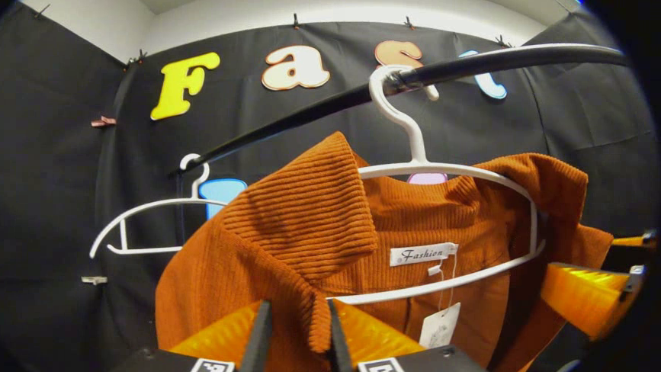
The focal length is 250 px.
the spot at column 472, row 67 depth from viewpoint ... 14.0 cm
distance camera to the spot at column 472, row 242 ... 17.3 cm
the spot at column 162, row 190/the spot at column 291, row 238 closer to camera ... the spot at column 291, row 238
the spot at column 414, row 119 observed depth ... 73.1 cm
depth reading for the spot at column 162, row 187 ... 67.7 cm
